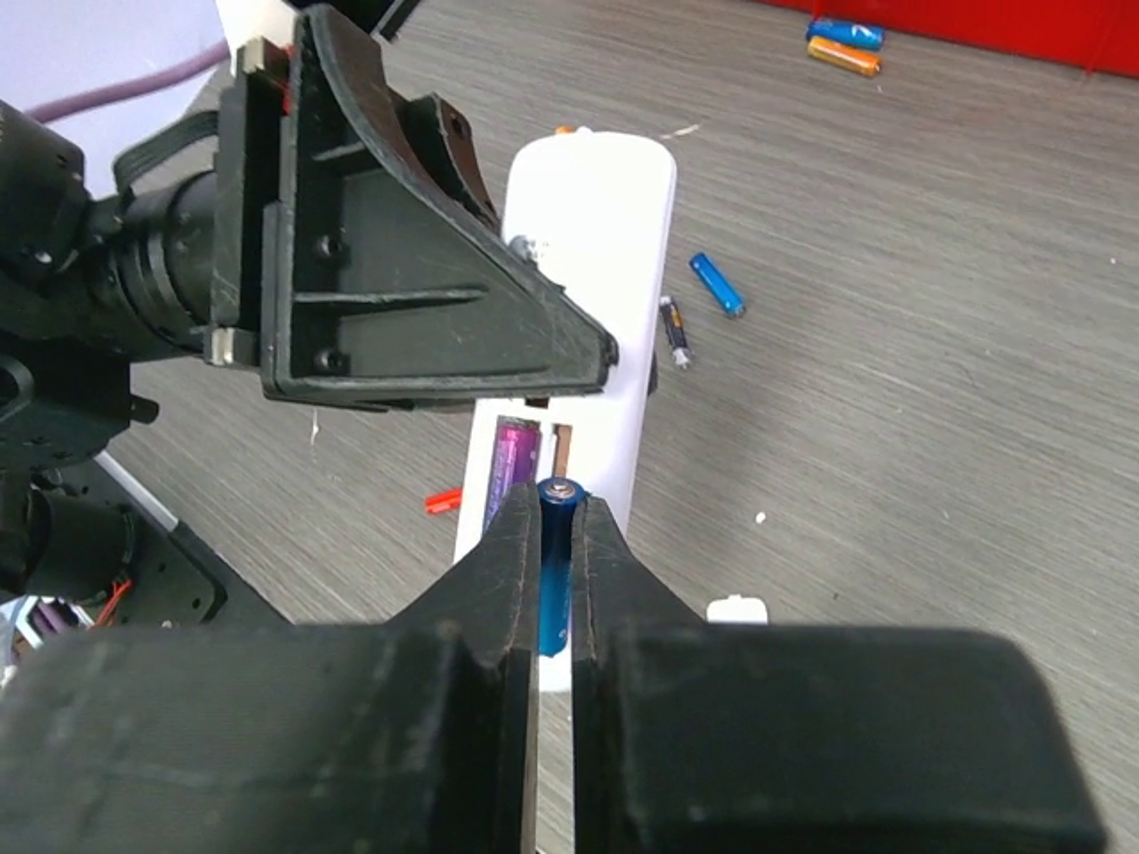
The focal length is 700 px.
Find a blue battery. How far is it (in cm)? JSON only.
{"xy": [702, 265], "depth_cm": 37.6}
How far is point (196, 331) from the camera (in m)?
0.21
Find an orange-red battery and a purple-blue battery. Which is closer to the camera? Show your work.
Orange-red battery: pixel (864, 63), depth ~ 38.4 cm
Purple-blue battery: pixel (516, 436), depth ~ 17.3 cm
Depths: 17.3 < 38.4
Answer: purple-blue battery
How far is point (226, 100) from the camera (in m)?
0.18
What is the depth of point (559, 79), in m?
0.46
